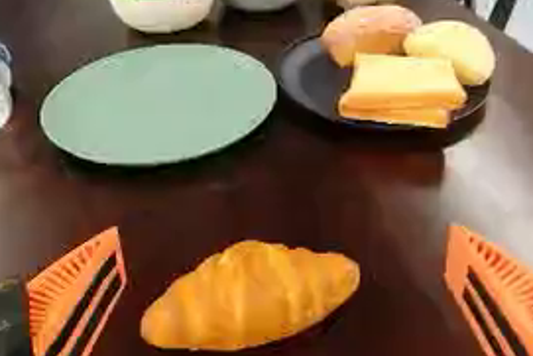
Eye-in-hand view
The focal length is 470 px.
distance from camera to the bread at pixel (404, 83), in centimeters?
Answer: Around 48.7 centimeters.
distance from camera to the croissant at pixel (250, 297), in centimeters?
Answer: Around 28.6 centimeters.
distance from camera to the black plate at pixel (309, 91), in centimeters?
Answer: Around 56.1 centimeters.
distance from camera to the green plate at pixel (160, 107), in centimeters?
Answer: Around 52.8 centimeters.
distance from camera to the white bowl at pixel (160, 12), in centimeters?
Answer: Around 66.9 centimeters.
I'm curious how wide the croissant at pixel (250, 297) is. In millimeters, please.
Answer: Around 65 millimeters across.
